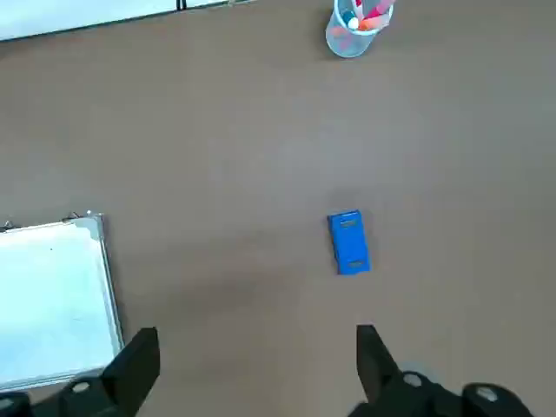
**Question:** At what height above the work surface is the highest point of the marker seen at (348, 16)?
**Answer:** 3.5 inches.

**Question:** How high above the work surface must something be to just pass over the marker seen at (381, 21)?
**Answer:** 3.5 inches.

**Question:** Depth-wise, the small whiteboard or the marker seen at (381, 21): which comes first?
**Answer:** The marker.

